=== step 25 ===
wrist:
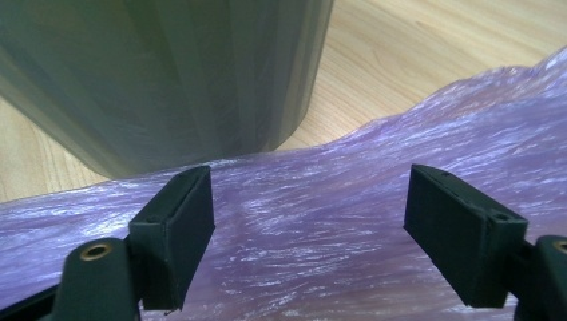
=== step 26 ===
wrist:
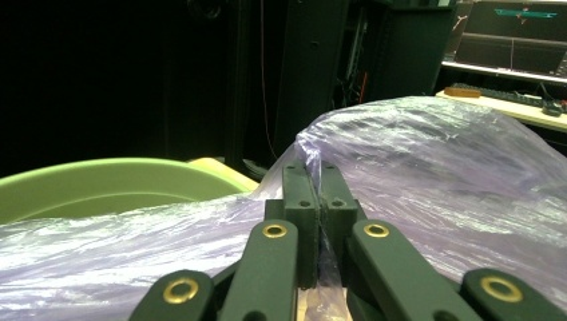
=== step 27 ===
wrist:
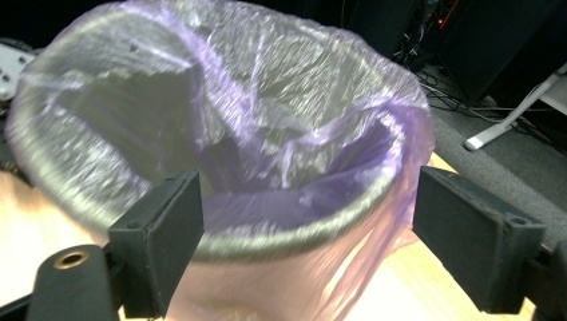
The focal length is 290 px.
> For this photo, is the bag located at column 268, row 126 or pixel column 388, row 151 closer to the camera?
pixel column 388, row 151
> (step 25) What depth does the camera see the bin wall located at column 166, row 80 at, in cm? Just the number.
9.2
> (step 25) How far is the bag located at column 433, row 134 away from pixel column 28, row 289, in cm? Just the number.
21.0
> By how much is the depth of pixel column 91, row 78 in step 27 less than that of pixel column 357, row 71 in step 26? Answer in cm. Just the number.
184.6
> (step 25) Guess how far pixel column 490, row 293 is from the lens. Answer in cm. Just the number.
6.6
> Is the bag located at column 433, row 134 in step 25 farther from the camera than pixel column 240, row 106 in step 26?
Nope.
